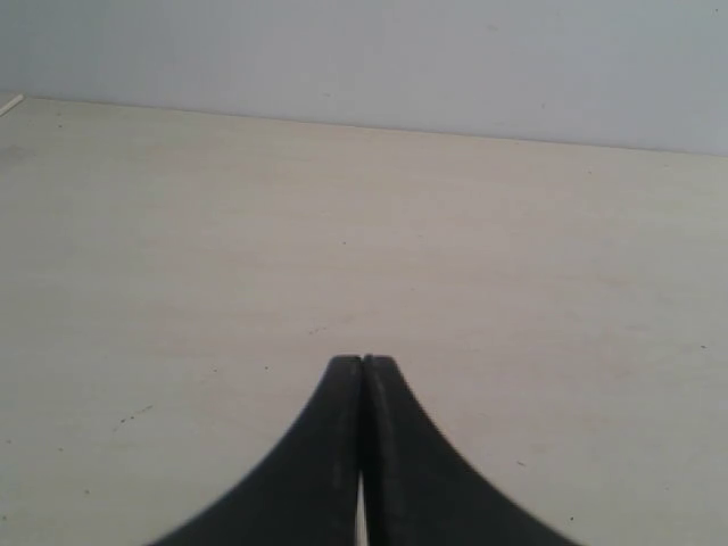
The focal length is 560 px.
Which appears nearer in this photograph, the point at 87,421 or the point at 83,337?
the point at 87,421

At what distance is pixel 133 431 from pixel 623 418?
0.285 m

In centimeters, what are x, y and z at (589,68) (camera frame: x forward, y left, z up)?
(64.5, -26.0, 20.4)

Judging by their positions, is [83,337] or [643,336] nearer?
[83,337]

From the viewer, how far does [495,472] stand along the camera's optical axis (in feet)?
0.997

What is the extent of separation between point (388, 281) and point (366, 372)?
0.327m

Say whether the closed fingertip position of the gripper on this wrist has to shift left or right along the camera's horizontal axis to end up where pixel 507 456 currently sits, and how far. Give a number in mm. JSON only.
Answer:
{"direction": "right", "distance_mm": 79}

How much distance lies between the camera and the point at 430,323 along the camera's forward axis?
397 mm

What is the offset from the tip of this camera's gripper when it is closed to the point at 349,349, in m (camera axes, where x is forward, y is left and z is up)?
(0.249, 0.010, -0.035)

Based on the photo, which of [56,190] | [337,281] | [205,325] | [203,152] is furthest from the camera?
[203,152]

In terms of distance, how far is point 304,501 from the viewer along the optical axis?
67mm

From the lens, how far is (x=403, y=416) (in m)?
0.090

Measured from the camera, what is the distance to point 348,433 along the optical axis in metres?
0.085

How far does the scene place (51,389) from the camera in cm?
32.4

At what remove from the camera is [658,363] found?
38.4 centimetres

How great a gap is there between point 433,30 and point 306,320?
15.12 inches

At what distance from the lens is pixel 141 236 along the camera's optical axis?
453mm

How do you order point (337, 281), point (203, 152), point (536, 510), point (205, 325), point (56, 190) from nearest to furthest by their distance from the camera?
point (536, 510), point (205, 325), point (337, 281), point (56, 190), point (203, 152)

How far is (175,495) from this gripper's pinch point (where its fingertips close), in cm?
20.6

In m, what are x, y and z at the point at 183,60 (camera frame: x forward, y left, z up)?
(0.633, 0.200, 0.210)

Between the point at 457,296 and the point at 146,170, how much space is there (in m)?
0.325

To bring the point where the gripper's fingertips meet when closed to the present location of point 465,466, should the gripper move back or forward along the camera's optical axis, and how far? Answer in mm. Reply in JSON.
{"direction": "back", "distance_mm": 42}

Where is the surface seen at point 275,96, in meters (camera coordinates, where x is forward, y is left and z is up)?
(0.656, 0.101, 0.177)

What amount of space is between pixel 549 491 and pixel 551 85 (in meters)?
0.495

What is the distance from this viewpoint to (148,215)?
0.479 meters

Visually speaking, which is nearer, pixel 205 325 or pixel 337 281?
pixel 205 325

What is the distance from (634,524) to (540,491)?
0.047 m
